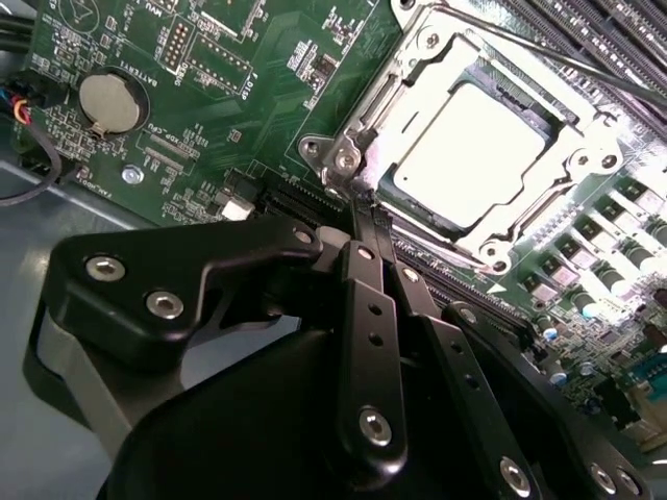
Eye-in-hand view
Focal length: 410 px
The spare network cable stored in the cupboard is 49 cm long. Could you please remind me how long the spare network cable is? The spare network cable is 49 cm long.
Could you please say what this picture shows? A black robotic gripper is reaching over a green circuit board, close to a metal-framed processor socket.
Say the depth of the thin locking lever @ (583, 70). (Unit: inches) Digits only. 5.2
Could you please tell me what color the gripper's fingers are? Black
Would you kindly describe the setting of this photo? It appears to be the inside of a computer or server, with electronic parts mounted on a metal surface.
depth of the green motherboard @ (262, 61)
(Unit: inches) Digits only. 5.3
